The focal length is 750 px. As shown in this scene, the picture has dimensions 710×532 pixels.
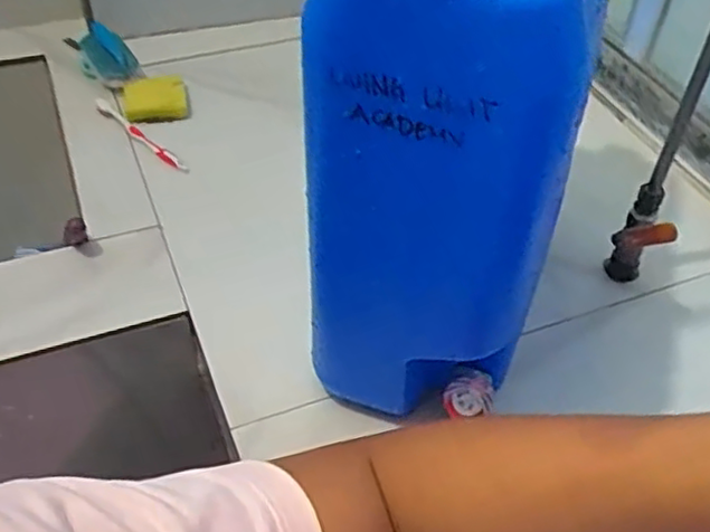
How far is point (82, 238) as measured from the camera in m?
0.769

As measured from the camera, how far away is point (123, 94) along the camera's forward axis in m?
0.965

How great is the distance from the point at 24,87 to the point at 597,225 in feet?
2.678

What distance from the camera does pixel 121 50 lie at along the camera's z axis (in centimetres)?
98.7

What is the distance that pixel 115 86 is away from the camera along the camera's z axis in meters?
0.967

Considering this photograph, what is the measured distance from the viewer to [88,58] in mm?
1022

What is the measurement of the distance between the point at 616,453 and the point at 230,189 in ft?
2.643

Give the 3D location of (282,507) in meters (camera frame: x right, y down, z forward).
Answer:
(-0.028, 0.093, 0.288)

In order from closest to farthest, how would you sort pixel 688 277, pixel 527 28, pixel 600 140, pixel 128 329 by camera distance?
1. pixel 527 28
2. pixel 128 329
3. pixel 688 277
4. pixel 600 140

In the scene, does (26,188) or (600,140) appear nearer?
(600,140)

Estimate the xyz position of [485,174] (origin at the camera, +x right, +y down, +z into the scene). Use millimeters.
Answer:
(77, -54, 440)

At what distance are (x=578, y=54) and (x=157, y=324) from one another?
47.5 cm

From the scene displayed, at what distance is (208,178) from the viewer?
0.989 meters

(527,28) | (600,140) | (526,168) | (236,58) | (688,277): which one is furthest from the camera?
(236,58)

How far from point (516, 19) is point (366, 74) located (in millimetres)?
88

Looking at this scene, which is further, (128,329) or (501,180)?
(128,329)

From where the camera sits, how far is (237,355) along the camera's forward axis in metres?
1.150

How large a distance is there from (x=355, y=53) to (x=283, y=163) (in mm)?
570

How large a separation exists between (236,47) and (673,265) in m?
0.657

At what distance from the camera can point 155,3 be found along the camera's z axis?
1.201m

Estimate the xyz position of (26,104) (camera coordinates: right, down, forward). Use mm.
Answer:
(-465, -228, 1056)

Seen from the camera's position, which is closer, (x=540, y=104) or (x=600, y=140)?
(x=540, y=104)

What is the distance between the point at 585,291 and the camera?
0.745 m
